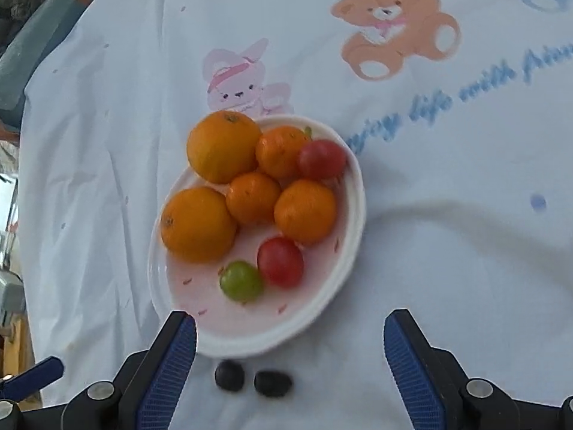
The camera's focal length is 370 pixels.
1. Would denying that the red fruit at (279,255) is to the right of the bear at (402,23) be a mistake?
no
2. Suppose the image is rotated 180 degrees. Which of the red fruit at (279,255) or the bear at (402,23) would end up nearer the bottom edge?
the bear
